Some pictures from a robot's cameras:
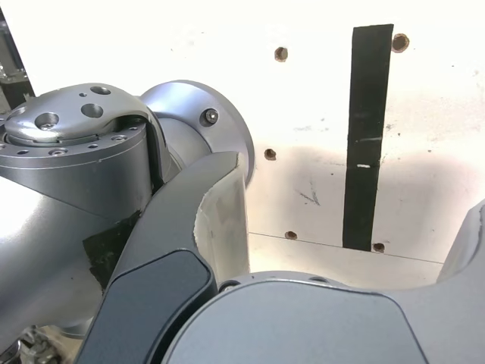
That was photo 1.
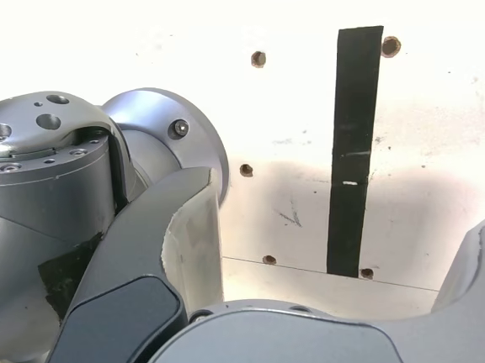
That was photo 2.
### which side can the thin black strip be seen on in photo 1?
Right

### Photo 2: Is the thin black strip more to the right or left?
Right

